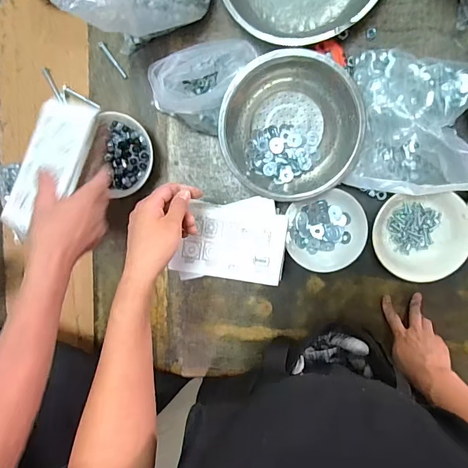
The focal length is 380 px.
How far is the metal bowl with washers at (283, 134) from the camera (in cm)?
58.1
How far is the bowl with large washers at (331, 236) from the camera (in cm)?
63.5
